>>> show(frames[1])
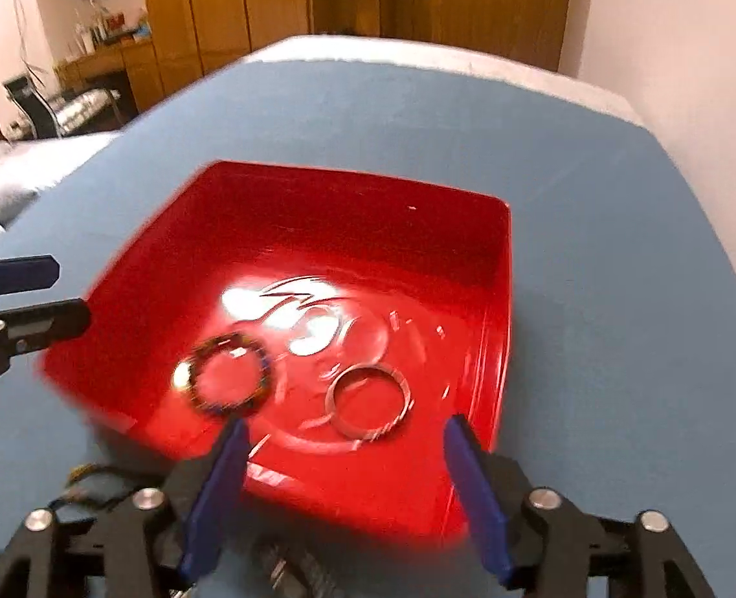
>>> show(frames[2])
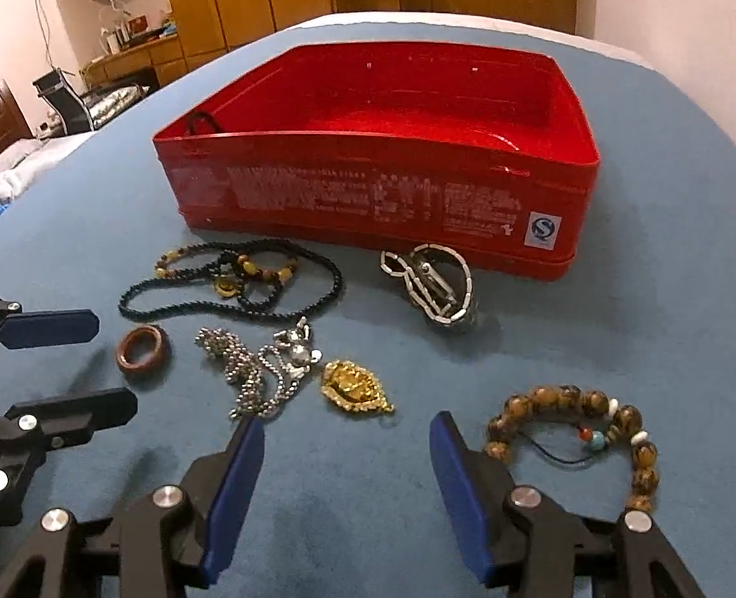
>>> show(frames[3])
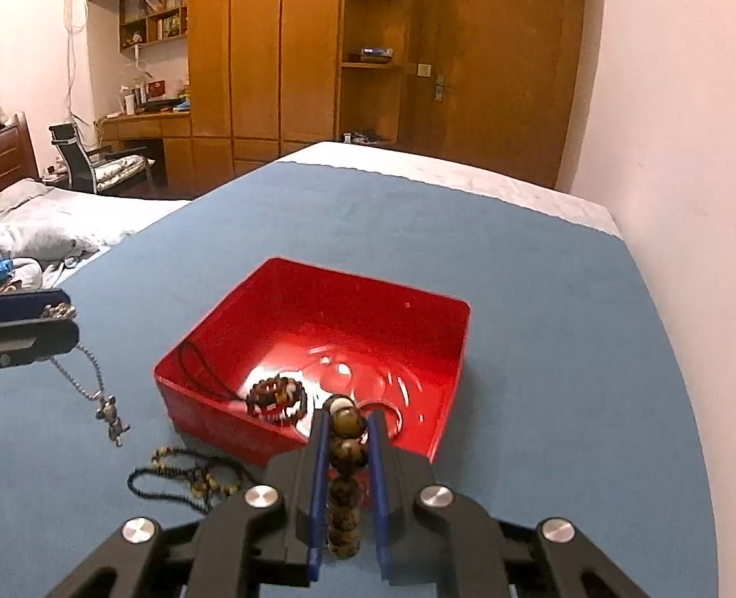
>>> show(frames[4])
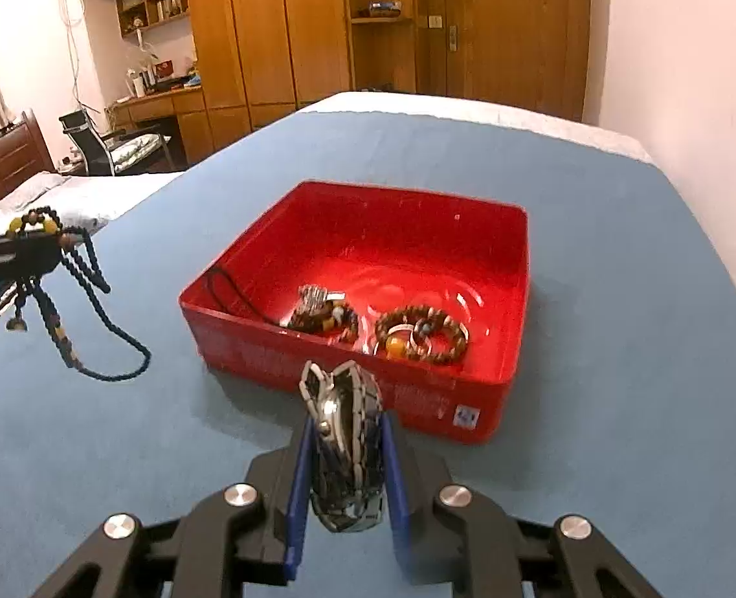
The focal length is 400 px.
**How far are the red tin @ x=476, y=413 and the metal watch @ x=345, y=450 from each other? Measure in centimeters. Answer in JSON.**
{"estimate_cm": 15.2}

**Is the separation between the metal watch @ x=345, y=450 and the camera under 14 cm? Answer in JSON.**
{"estimate": true}

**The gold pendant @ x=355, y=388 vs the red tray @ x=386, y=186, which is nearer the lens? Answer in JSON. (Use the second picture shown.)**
{"estimate": "gold pendant"}

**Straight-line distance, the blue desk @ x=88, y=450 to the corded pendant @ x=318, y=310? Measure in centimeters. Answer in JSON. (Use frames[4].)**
{"estimate_cm": 23.4}

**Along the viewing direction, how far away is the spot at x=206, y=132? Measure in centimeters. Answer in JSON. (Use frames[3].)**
{"estimate_cm": 238.5}

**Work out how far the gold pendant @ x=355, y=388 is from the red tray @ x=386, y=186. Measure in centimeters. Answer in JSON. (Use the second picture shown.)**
{"estimate_cm": 9.4}

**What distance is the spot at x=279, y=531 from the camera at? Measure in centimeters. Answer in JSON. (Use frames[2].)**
{"estimate_cm": 11.8}

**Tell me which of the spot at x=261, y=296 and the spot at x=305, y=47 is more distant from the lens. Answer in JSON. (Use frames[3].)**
{"estimate": "spot at x=305, y=47"}

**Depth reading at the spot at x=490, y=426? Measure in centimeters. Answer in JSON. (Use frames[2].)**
{"estimate_cm": 13.3}

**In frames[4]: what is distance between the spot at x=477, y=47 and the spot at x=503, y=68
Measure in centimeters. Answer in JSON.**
{"estimate_cm": 21.5}

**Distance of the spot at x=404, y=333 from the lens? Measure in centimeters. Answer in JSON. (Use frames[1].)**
{"estimate_cm": 27.4}

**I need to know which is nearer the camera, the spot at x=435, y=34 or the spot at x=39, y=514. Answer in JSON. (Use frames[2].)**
{"estimate": "spot at x=39, y=514"}

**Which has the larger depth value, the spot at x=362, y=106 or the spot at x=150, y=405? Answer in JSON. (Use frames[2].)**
{"estimate": "spot at x=362, y=106"}

